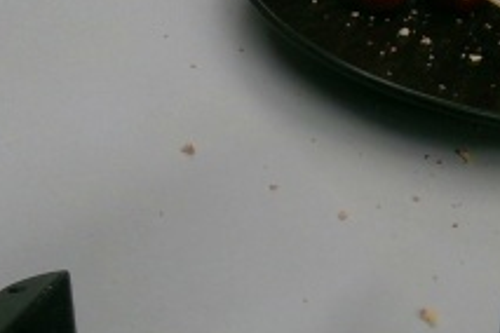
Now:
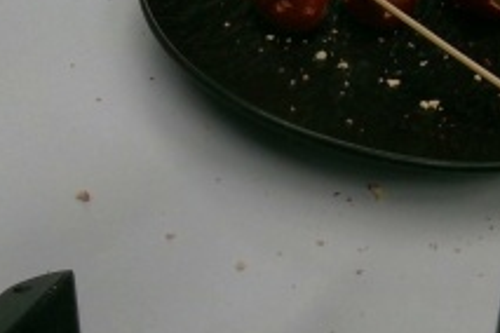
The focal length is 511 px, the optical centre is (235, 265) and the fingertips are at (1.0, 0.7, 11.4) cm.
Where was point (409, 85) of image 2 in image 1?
[491, 60]
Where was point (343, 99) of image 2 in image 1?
[431, 70]
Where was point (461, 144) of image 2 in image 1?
out of view
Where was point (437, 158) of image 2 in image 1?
out of view
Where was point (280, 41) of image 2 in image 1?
[364, 18]
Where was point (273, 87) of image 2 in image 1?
[363, 56]
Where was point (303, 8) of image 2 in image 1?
out of view
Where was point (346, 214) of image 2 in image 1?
[437, 175]
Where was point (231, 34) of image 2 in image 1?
[318, 9]
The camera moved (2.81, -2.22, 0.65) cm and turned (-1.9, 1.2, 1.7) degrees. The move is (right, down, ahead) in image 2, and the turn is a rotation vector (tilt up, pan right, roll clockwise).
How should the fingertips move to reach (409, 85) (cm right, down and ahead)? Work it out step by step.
Match in image 1: (491, 60)
Lens distortion: small
With the camera's turn undone = (491, 60) rotated by (1.9, -1.2, -1.7) degrees = (475, 35)
Parallax in x = 475 - 409 = 66 px
Pixels from centre = 475 - 235 = 240 px
Depth = (focal length · move right - pixels from centre · move ahead) / parallax = (511 · 2.81 - 240 · 0.65) / 66 = (1435.91 - 156) / 66 = 1279.91 / 66 = 19.4 cm
Right of the camera = (x - centre x) · depth / focal length = (409 - 235) · 19.4 / 511 = 6.6 cm
Down from the camera = (y - centre y) · depth / focal length = (85 - 265) · 19.4 / 511 = -6.8 cm
Offset = (right, down, depth) - fingertips = (6.6, -6.8, 19.4) - (1.0, 0.7, 11.4) = (5.6, -7.5, 8.0) cm
Between the fingers? no
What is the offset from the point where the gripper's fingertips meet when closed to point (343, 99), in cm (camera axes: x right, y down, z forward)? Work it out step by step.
Match in image 1: (431, 70)
Lens distortion: small
With the camera's turn undone = (431, 70) rotated by (1.9, -1.2, -1.7) degrees = (415, 46)
Parallax in x = 415 - 343 = 72 px
Pixels from centre = 415 - 235 = 180 px
Depth = (focal length · move right - pixels from centre · move ahead) / parallax = (511 · 2.81 - 180 · 0.65) / 72 = (1435.91 - 117) / 72 = 1318.91 / 72 = 18.3 cm
Right of the camera = (x - centre x) · depth / focal length = (343 - 235) · 18.3 / 511 = 3.9 cm
Down from the camera = (y - centre y) · depth / focal length = (99 - 265) · 18.3 / 511 = -5.9 cm
Offset = (right, down, depth) - fingertips = (3.9, -5.9, 18.3) - (1.0, 0.7, 11.4) = (2.9, -6.6, 6.9) cm
Between the fingers? no
